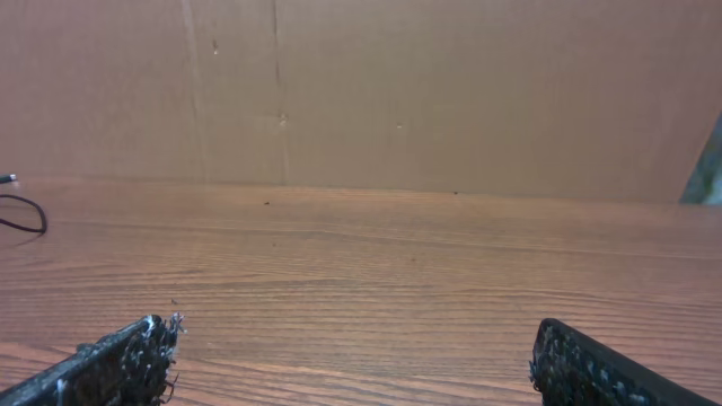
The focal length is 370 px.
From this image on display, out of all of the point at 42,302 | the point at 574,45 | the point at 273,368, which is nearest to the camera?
the point at 273,368

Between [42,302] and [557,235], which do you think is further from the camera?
[557,235]

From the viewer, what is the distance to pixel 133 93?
60.9cm

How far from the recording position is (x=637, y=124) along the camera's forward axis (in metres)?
0.557

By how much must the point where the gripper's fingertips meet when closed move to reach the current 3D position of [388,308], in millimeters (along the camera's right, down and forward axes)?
(31, 73, 274)

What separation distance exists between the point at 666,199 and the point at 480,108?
352 mm

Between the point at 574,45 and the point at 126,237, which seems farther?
the point at 574,45

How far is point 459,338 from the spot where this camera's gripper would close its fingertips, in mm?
271

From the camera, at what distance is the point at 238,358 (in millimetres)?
311

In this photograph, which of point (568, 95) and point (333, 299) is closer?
point (333, 299)

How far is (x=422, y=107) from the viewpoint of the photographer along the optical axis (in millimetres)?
576

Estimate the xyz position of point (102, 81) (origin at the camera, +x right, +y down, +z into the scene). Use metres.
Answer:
(-0.428, -0.200, 0.606)

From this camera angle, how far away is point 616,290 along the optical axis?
1.296 feet

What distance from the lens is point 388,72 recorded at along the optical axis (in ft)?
1.839

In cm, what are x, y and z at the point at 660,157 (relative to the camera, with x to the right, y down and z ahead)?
(48.0, -7.0, 57.5)

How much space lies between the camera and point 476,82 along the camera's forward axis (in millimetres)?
555

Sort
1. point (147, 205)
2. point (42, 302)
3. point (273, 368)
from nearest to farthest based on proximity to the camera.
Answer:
point (273, 368) < point (42, 302) < point (147, 205)

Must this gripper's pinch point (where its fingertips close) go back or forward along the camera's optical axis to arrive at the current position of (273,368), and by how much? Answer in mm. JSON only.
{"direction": "forward", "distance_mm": 207}

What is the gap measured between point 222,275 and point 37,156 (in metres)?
0.538

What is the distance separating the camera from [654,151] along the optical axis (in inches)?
22.50

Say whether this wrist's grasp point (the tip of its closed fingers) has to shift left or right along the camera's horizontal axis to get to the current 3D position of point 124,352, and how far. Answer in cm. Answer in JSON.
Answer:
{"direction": "left", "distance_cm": 4.8}

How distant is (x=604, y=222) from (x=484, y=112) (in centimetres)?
24.0

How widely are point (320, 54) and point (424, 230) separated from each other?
309mm

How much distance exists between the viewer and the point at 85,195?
605 mm

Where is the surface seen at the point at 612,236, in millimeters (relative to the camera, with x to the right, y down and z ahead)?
(348, 48, 497)

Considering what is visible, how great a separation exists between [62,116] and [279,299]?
566 mm

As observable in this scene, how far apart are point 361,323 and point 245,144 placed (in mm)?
401
